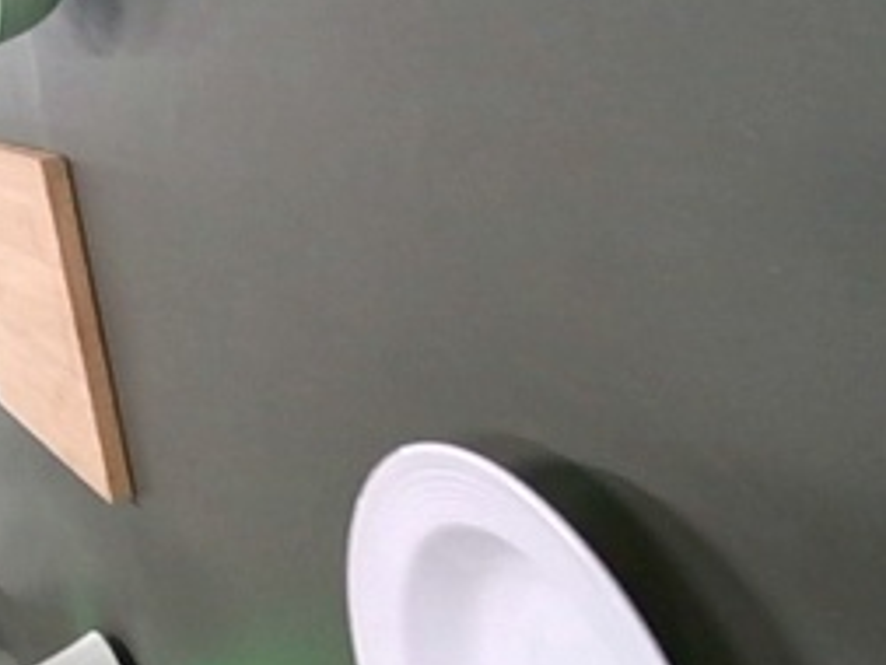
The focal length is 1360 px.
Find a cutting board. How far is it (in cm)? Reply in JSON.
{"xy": [12, 194], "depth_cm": 95.6}
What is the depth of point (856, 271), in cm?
31.2
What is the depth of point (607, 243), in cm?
39.1
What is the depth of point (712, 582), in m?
0.387
